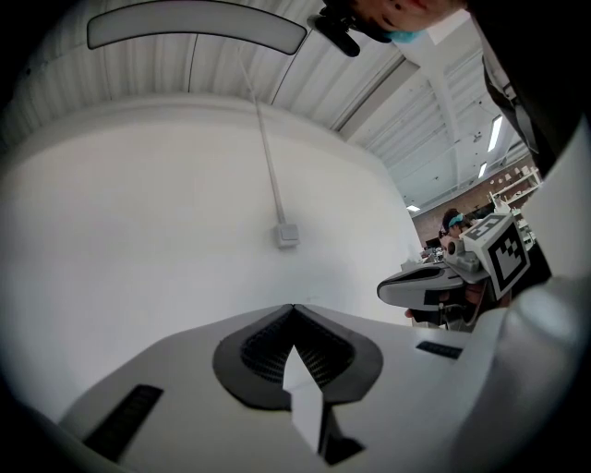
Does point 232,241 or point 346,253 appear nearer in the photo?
point 232,241

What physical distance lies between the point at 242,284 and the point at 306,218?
0.378m

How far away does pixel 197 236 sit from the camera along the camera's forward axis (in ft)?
1.314

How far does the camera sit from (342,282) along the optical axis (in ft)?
1.934

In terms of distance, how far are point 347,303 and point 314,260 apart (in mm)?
254

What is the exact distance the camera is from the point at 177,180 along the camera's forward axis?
1.358 feet

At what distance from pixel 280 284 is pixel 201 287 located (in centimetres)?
25.6

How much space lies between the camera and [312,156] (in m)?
0.818

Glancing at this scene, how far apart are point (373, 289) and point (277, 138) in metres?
1.033

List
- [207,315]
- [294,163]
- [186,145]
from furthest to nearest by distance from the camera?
[294,163]
[186,145]
[207,315]

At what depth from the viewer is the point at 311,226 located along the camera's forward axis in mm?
618

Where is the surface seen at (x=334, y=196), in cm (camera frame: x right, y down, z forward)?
(23.4, -23.0, 76.7)

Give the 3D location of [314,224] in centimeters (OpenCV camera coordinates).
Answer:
(9.3, -5.6, 62.8)

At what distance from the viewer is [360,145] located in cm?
144.4

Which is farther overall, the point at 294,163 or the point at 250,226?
the point at 294,163

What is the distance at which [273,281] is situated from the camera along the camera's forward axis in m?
0.467

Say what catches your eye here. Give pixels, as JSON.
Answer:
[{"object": "cable", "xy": [270, 163]}]

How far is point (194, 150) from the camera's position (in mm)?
477
